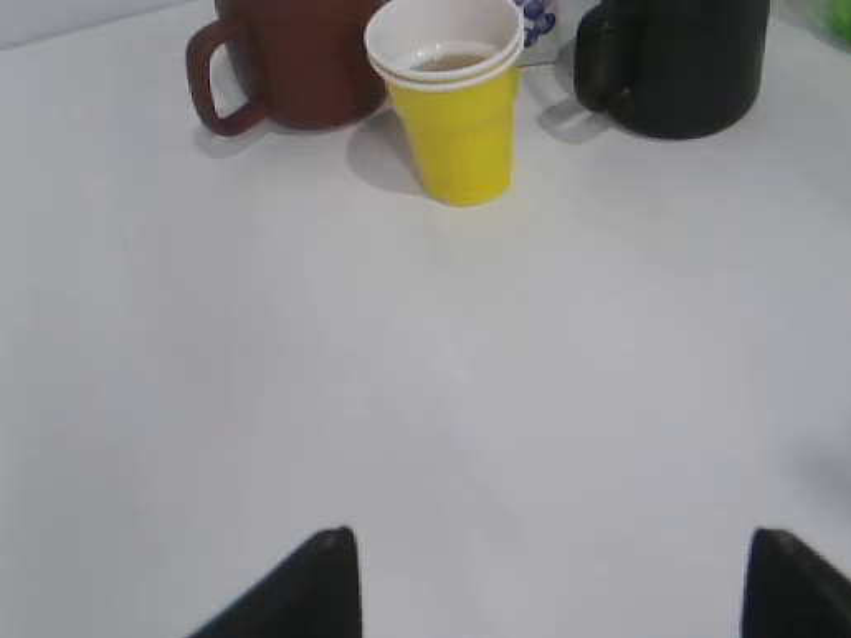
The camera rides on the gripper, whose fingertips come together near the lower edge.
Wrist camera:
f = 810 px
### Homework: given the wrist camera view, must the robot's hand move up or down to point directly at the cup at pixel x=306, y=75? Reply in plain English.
Head up to aim at the cup at pixel x=306, y=75.

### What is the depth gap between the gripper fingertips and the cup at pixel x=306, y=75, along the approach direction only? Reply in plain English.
About 353 mm along the axis.

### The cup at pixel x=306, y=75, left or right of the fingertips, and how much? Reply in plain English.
From here, 121 mm to the left.

